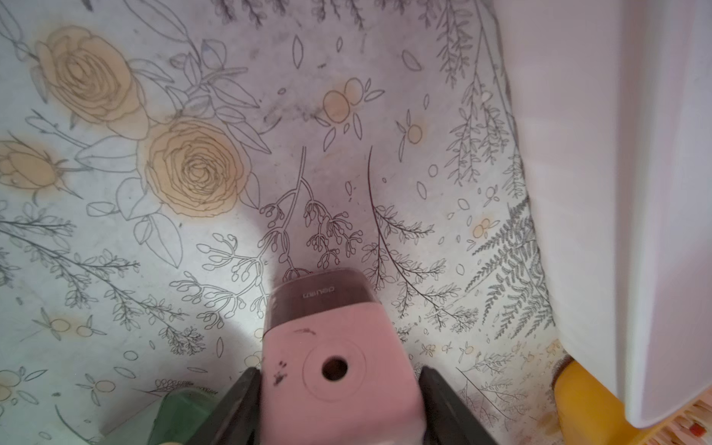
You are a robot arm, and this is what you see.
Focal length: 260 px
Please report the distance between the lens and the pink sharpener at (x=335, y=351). It's 93 millimeters away.
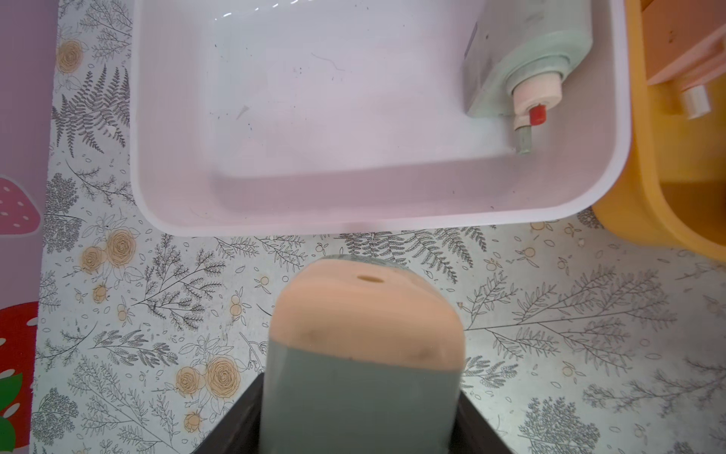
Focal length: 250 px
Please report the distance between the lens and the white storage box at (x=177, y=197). It's 236 millimeters away.
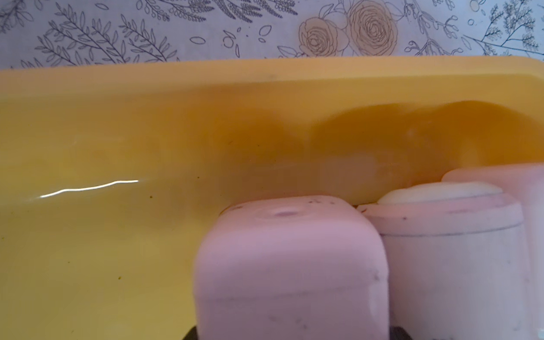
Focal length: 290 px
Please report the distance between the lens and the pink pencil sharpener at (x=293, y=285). It's 69 millimeters away.
